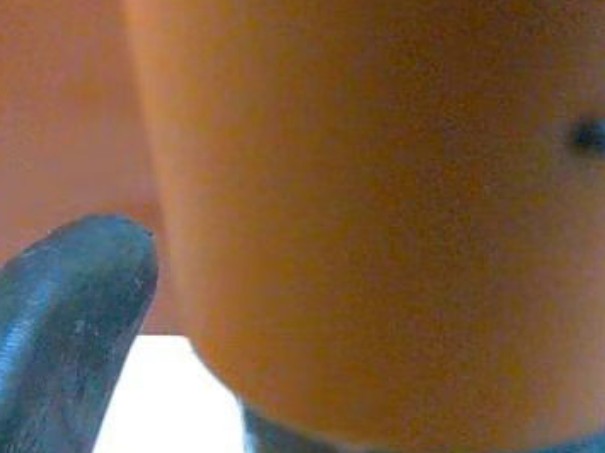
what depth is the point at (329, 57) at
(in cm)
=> 4.2
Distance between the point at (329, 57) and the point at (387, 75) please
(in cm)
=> 0.4
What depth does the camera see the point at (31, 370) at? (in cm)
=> 6.4
